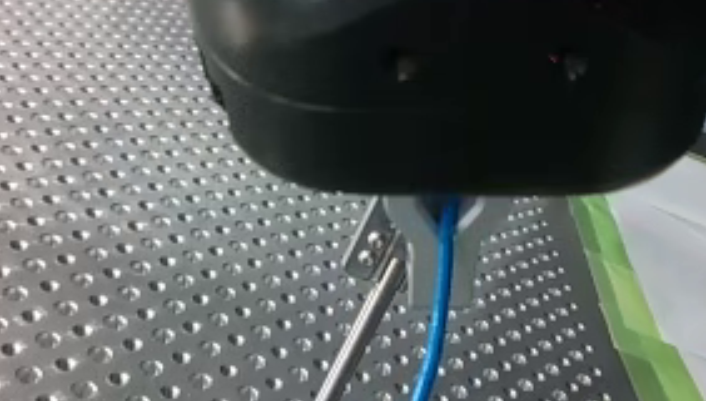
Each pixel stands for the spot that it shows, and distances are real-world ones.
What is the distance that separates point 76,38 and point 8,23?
4.1cm

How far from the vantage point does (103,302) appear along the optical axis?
0.330m

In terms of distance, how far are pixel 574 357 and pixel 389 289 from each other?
0.784 feet

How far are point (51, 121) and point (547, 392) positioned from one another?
304mm

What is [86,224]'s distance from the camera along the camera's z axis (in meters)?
0.367

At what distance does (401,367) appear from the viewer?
36.1 cm

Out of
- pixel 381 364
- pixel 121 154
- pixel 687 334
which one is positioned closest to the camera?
pixel 381 364

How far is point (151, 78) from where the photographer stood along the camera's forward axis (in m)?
0.520

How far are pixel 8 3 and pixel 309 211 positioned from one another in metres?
0.260

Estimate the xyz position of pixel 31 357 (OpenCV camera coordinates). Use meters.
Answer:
(-0.121, 0.059, 0.289)

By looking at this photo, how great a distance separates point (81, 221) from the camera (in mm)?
366

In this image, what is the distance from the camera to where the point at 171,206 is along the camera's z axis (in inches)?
15.89

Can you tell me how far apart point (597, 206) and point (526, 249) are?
0.140 meters

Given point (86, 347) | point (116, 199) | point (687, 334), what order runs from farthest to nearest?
point (687, 334) → point (116, 199) → point (86, 347)

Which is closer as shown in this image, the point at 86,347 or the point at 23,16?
the point at 86,347

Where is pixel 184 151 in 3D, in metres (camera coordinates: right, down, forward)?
(-0.099, -0.028, 0.456)

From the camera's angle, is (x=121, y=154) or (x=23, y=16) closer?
(x=121, y=154)

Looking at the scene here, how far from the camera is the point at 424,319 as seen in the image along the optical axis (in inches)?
15.79

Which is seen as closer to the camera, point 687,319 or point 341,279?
point 341,279

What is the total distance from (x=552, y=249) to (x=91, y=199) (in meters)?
0.307

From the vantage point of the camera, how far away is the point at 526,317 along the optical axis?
0.441 meters

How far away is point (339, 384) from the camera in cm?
25.1

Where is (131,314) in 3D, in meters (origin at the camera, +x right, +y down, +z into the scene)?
(-0.094, 0.049, 0.327)
